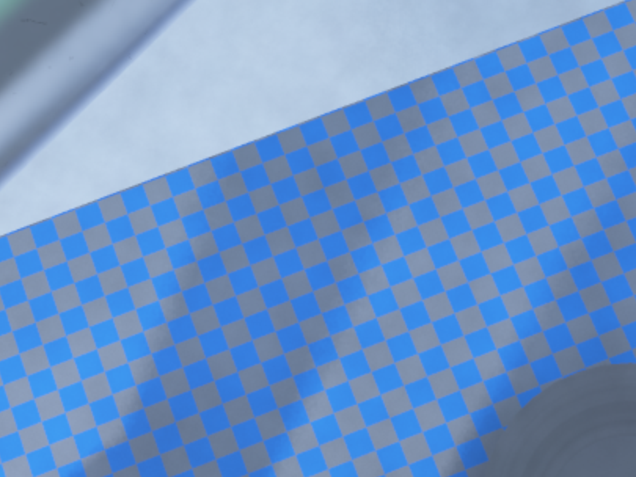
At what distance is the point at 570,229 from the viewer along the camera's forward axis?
89.5 centimetres

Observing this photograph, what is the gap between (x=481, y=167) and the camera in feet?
2.98

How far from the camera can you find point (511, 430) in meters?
0.84

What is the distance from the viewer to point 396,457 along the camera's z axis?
0.86 metres

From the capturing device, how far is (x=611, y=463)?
85.3cm

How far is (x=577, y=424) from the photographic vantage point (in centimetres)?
85.4

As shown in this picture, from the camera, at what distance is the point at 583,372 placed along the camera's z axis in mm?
849

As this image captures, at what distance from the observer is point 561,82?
92.0 centimetres

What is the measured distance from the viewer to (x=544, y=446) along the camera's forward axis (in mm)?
850
